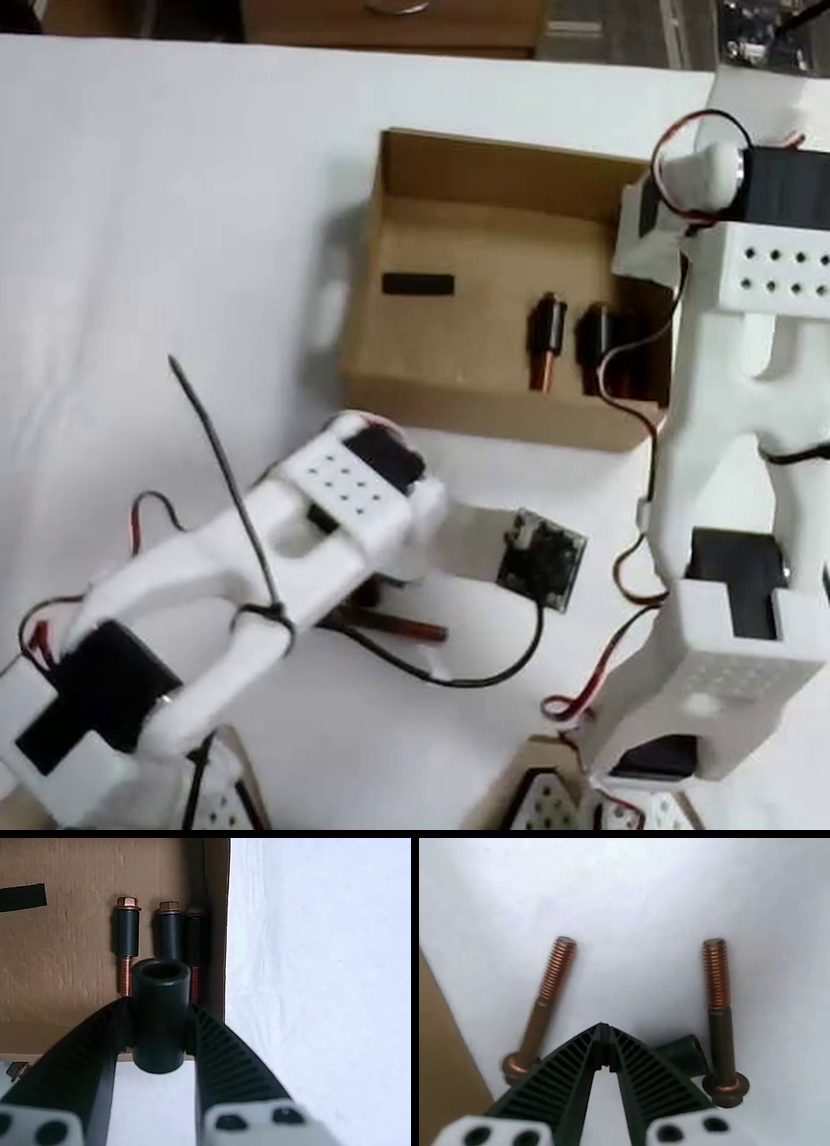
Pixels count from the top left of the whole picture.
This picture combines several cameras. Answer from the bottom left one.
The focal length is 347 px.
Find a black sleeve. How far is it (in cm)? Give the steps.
Location: (161, 1027)
Endpoints: (159, 1074), (162, 958)
Size in pixels = √((162 - 159)² + (1074 - 958)²) = 116 px
Actual size ≈ 4.4 cm
Distance = focal length · actual size / size in pixels = 347 · 4.4 / 116 = 13.2 cm
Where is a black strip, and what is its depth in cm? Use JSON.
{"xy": [13, 897], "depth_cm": 26.4}
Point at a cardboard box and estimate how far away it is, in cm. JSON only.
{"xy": [214, 892], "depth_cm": 23.0}
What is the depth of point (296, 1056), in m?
0.264
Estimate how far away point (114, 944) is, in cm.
26.3
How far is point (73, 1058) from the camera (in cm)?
9.9
